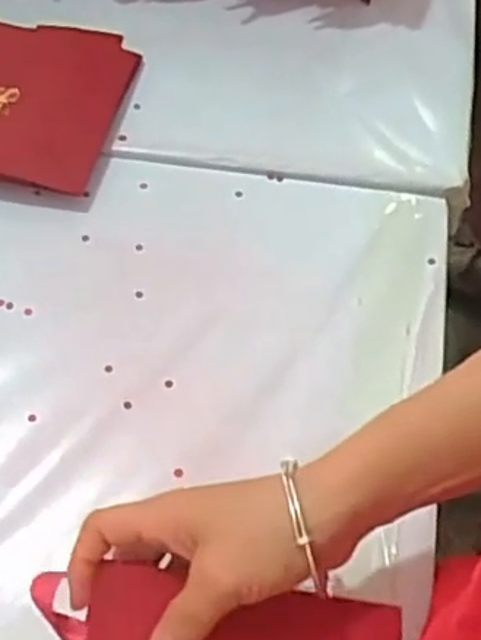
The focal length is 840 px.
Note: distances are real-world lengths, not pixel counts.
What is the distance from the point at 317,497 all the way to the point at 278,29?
445 millimetres

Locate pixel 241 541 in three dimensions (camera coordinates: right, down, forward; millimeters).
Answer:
(0, 91, 351)

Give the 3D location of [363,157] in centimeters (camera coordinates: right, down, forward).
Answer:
(8.7, -11.6, 60.5)

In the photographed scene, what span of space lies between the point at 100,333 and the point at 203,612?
0.715 feet

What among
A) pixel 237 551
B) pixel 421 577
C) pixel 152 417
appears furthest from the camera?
pixel 152 417

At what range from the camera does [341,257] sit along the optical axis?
56.2 centimetres

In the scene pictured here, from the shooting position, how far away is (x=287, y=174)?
0.60 metres

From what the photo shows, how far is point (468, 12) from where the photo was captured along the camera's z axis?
684 millimetres

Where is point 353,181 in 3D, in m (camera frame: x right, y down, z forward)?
(0.078, -0.097, 0.595)

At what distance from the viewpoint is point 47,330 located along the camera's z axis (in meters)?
0.53

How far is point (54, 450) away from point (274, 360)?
0.14 metres

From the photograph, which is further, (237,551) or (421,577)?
(421,577)

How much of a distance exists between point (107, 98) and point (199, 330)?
0.21 m

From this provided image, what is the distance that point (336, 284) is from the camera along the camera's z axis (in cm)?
55.2

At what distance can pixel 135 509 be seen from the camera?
373 mm

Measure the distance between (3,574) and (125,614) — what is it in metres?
0.11

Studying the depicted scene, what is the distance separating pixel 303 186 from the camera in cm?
59.3

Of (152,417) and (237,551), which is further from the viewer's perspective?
(152,417)

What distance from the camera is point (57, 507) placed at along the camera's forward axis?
0.47m

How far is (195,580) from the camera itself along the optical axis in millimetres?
355

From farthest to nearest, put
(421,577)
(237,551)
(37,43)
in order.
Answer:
(37,43)
(421,577)
(237,551)

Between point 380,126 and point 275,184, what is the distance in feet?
0.31
